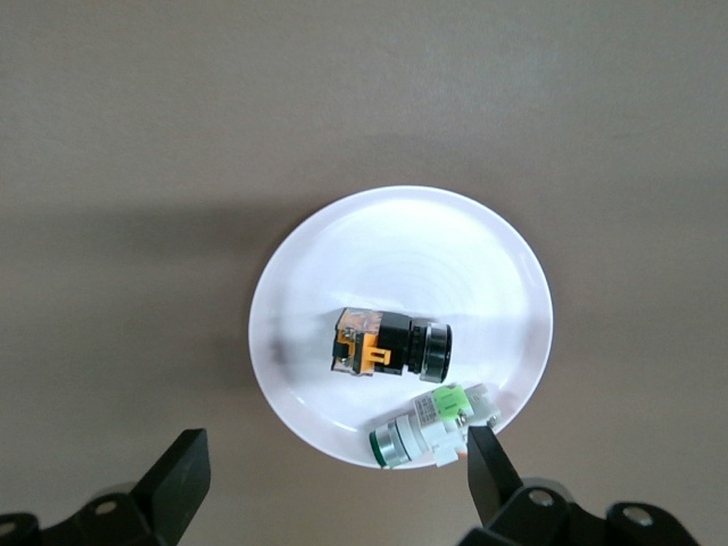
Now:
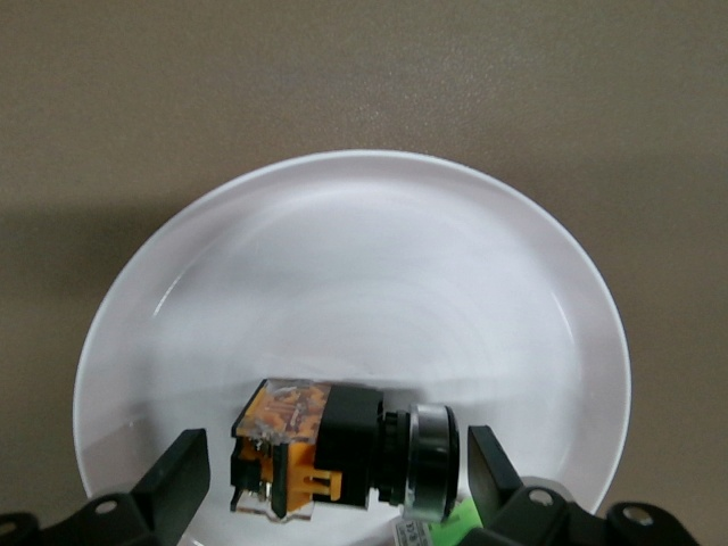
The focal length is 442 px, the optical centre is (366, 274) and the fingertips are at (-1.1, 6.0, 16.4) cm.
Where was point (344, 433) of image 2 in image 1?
[392, 331]
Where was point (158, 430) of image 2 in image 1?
[283, 334]
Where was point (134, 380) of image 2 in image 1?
[274, 304]
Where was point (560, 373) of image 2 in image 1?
[516, 314]
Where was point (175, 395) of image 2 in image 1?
[294, 314]
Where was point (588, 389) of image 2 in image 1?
[531, 323]
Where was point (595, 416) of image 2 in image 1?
[535, 340]
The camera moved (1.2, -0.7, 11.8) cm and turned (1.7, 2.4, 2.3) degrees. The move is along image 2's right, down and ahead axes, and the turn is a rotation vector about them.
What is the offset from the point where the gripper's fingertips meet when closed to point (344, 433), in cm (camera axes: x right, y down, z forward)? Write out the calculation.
In image 1: (392, 331)
Lens distortion: small
With the camera's turn undone = (392, 331) rotated by (-1.7, -2.4, -2.3) degrees = (376, 344)
Disparity in y = 344 − 433 = -89 px
Pixels from centre = 344 − 274 = 70 px
Depth = (focal length × move down − pixels from centre × move ahead) / disparity = (442 × (-0.7) − 70 × 11.8) / (-89) = (-309.4 − 826) / (-89) = -1135.4 / (-89) = 12.8 cm
Right of the camera = (x − centre x) × depth / focal length = (344 − 366) × 12.8 / 442 = -0.6 cm
Down from the camera = (y − centre y) × depth / focal length = (433 − 274) × 12.8 / 442 = 4.6 cm
Offset = (right, down, depth) − fingertips = (-0.6, 4.6, 12.8) − (-1.1, 6.0, 16.4) = (0.5, -1.4, -3.6) cm
Between the fingers? maybe
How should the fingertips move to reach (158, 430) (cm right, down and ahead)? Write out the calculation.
In image 1: (283, 334)
Lens distortion: small
With the camera's turn undone = (283, 334) rotated by (-1.7, -2.4, -2.3) degrees = (266, 352)
Disparity in x = 266 − 158 = 108 px
Pixels from centre = 266 − 366 = -100 px
Depth = (focal length × move right − pixels from centre × move ahead) / disparity = (442 × 1.2 − (-100) × 11.8) / 108 = (530.4 − (-1180)) / 108 = 1710.4 / 108 = 15.8 cm
Right of the camera = (x − centre x) × depth / focal length = (158 − 366) × 15.8 / 442 = -7.4 cm
Down from the camera = (y − centre y) × depth / focal length = (430 − 274) × 15.8 / 442 = 5.6 cm
Offset = (right, down, depth) − fingertips = (-7.4, 5.6, 15.8) − (-1.1, 6.0, 16.4) = (-6.3, -0.4, -0.6) cm
Between the fingers? no
